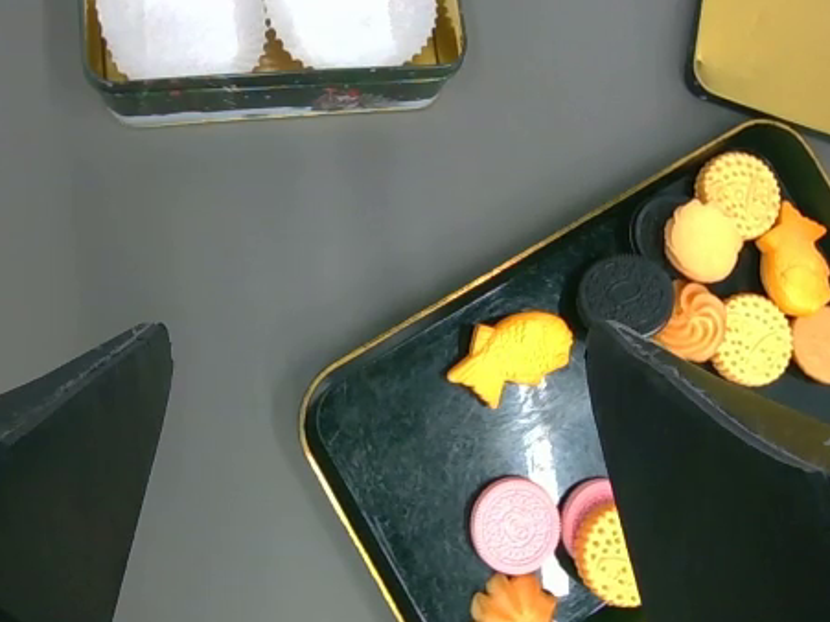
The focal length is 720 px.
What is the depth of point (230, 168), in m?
0.358
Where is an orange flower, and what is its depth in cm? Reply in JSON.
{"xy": [518, 617], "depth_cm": 33.2}
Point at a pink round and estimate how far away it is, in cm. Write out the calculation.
Pixel: (514, 523)
Endpoints: (514, 477), (514, 575)
Size in the image = 575 - 477 = 98 px
Real size ≈ 4.5 cm
Depth = focal length * real size / size in the image = 720 * 4.5 / 98 = 33.1 cm
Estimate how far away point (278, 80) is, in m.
0.321
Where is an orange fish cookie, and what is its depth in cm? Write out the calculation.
Pixel: (514, 352)
Endpoints: (454, 383), (568, 324)
Size in the image = sqrt((568 - 454)^2 + (383 - 324)^2) = 128 px
Real size ≈ 6.3 cm
Depth = focal length * real size / size in the image = 720 * 6.3 / 128 = 35.4 cm
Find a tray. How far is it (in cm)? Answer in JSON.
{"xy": [400, 431], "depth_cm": 34.9}
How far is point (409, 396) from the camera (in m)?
0.352
